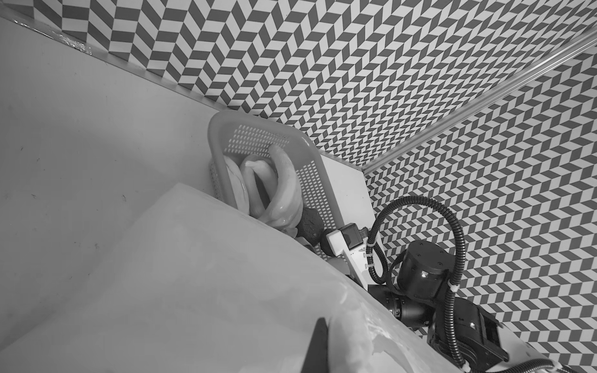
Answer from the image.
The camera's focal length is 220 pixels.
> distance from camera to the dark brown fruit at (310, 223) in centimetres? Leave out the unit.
46.3
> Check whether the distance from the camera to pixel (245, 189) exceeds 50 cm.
No
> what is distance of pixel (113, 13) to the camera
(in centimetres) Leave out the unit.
38.3
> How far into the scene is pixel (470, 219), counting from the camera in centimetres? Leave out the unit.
63.4
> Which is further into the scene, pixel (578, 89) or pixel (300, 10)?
pixel (578, 89)
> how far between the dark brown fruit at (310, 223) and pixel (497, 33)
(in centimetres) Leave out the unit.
58.2
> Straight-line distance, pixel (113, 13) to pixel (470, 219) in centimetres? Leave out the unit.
92.5
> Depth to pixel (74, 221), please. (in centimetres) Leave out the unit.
29.9
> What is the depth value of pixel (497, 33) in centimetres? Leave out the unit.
47.1
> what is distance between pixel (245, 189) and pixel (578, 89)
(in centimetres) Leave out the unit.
86.9
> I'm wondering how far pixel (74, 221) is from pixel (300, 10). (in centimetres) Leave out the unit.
44.1
